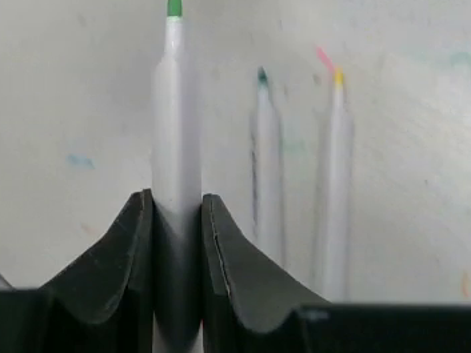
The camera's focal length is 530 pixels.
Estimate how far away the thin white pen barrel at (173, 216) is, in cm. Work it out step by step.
Real size ≈ 1.0 cm
Edges: (158, 216), (198, 216)
Size in the image = 198 - 158 = 40 px
Distance = focal length * real size / size in the image = 530 * 1.0 / 40 = 13.2 cm
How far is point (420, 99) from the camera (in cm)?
23.2
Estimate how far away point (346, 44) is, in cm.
24.5
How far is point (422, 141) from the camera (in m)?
0.230
